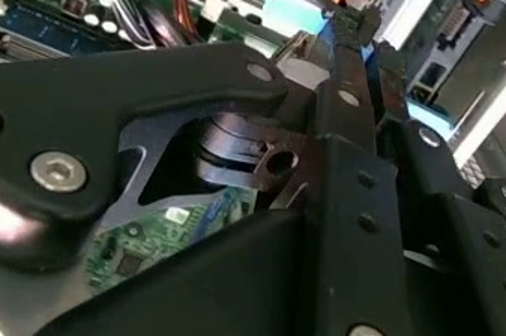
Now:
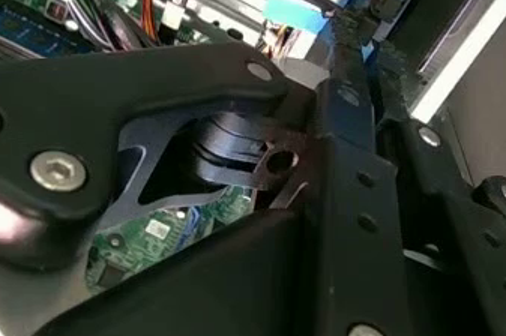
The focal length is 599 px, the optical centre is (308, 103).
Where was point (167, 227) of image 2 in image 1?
[186, 212]
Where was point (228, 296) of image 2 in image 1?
on the gripper
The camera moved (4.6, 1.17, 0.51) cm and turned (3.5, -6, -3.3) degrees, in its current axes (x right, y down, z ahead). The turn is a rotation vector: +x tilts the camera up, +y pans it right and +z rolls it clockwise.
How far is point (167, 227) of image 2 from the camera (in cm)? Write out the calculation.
In image 1: (186, 212)
Lens distortion: small
Without the rotation = (186, 212) rotated by (-3.5, 6, 3.3) degrees = (242, 243)
Disparity in x = 242 - 167 = 75 px
Pixels from centre = 242 - 308 = -66 px
Depth = (focal length * move right - pixels from centre * move ahead) / disparity = (599 * 4.6 - (-66) * 0.51) / 75 = (2755.4 - (-33.66)) / 75 = 2789.06 / 75 = 37.2 cm
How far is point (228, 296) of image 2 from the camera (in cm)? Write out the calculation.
In image 1: it moves with the camera, so can't triangulate
Depth by eye ≈ 7.1 cm
